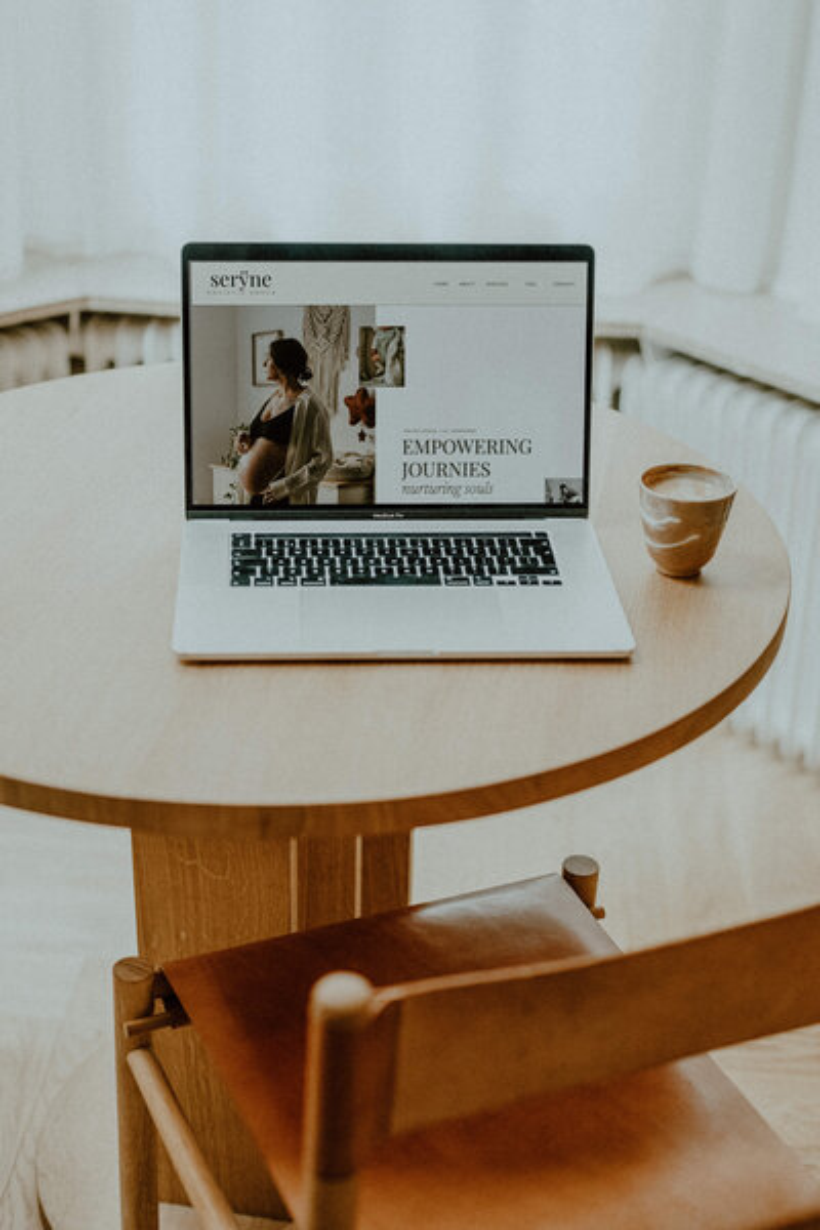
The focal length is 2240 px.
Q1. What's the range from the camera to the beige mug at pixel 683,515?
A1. 1.83 m

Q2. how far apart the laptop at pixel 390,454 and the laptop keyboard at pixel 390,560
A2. 0.11 m

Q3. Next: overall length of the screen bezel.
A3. 0.34 m

